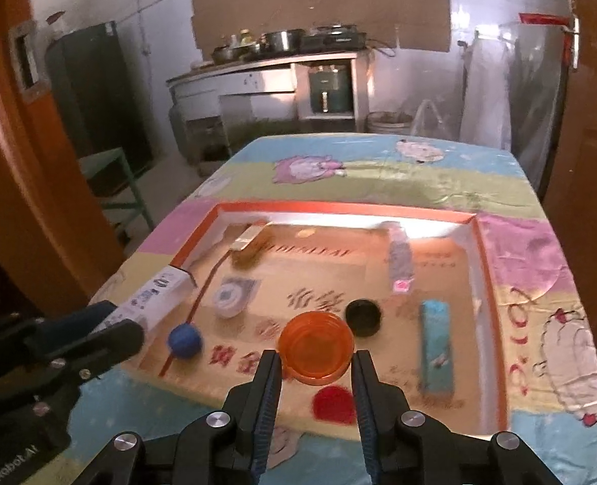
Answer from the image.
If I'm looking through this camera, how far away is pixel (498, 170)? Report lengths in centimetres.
43.4 cm
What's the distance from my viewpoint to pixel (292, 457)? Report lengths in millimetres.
169 mm
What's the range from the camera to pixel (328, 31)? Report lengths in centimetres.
136.9 cm
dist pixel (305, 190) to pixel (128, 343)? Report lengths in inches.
13.5 in
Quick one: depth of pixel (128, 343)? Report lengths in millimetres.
129 mm
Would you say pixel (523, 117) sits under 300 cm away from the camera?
yes
